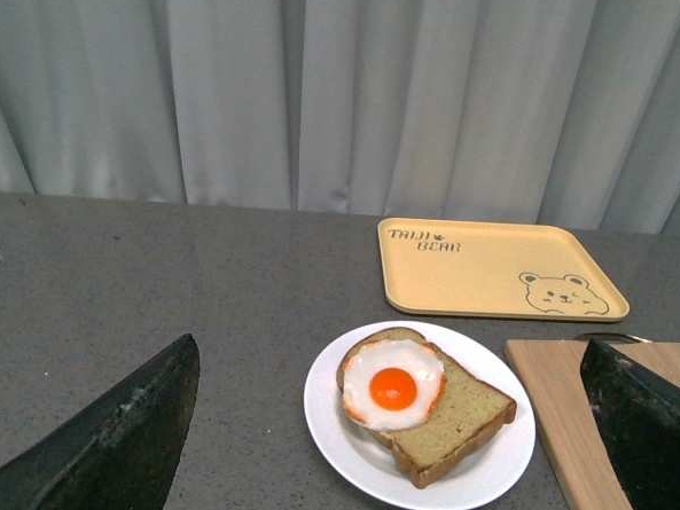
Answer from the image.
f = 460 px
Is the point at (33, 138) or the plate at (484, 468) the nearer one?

the plate at (484, 468)

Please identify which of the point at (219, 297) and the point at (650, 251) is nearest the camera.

That's the point at (219, 297).

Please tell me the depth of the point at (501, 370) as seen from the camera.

Around 44 centimeters.

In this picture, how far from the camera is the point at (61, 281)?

I'd estimate 57 centimeters.

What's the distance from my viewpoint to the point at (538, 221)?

Roughly 79 centimeters from the viewpoint.

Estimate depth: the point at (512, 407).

Roughly 38 centimeters.

